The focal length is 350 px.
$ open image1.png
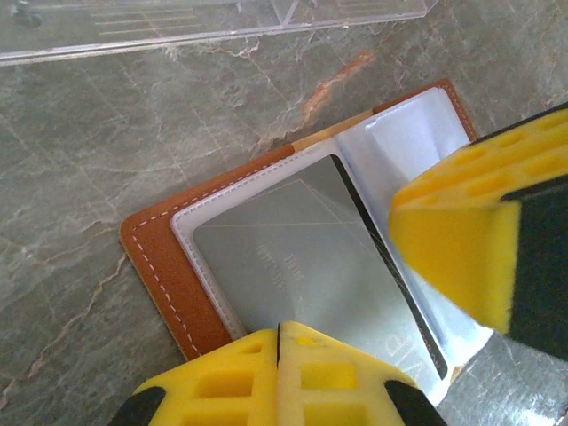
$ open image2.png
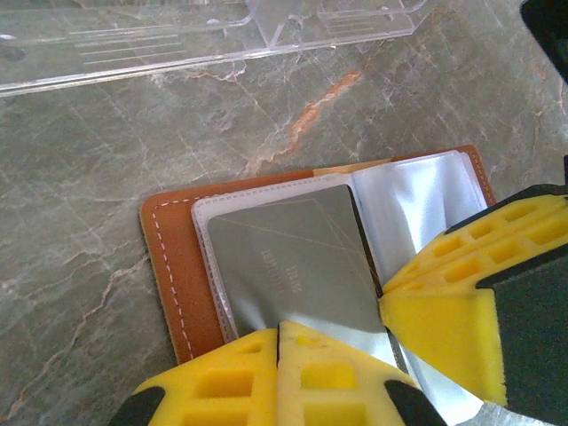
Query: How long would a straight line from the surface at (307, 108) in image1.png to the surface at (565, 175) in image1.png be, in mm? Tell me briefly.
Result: Close to 82 mm.
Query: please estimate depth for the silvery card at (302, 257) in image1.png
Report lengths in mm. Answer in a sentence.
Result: It's 109 mm away.
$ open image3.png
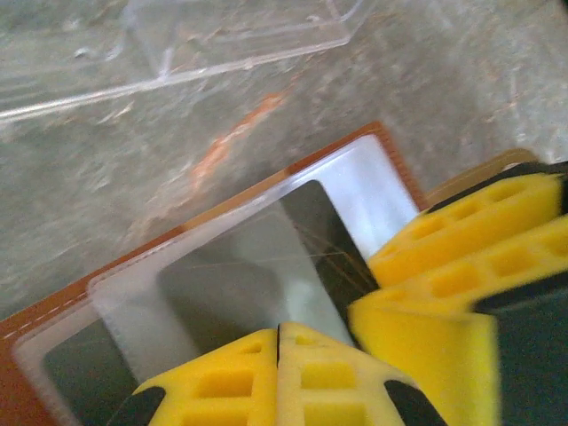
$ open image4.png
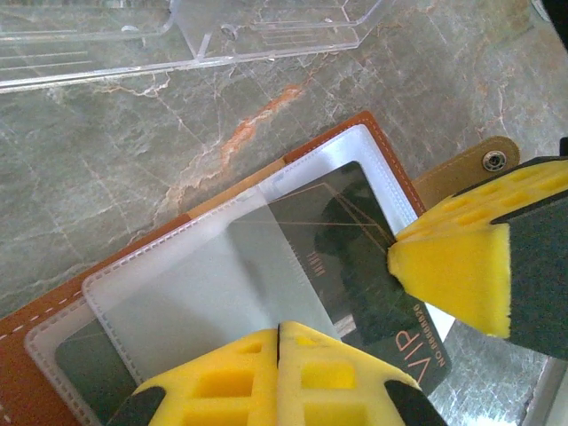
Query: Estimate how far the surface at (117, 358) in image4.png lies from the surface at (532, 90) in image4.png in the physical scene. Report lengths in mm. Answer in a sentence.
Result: My estimate is 399 mm.
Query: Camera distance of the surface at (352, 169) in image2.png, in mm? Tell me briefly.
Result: Approximately 136 mm.
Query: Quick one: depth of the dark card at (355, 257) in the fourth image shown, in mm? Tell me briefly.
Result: Maybe 119 mm.
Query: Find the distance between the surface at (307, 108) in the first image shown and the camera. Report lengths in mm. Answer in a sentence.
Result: I'd estimate 130 mm.
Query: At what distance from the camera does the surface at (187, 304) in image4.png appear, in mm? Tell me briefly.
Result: Close to 92 mm.
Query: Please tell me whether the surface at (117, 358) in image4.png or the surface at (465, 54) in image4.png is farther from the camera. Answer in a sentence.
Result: My answer is the surface at (465, 54) in image4.png.
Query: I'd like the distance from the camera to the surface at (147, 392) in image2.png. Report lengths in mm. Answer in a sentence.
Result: Its depth is about 61 mm.
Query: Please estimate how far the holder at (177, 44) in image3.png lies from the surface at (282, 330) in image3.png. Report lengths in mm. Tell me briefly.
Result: Around 99 mm.
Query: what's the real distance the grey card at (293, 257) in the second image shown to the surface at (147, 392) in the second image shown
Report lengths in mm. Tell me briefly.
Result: Around 61 mm.
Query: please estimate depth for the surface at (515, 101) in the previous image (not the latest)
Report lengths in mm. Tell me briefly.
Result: Maybe 250 mm.
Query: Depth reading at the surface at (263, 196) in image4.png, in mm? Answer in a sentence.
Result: I'd say 110 mm.
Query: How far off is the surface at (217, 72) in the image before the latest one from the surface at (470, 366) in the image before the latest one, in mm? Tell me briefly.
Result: About 115 mm, straight-line.
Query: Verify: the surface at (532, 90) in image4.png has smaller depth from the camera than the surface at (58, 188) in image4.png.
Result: nope
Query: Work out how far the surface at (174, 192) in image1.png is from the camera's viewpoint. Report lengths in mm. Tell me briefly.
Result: 100 mm, roughly.
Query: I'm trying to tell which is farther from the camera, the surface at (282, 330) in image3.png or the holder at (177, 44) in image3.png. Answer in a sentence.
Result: The holder at (177, 44) in image3.png is farther.
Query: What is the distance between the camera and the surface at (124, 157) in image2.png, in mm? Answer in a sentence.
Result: I'd estimate 98 mm.
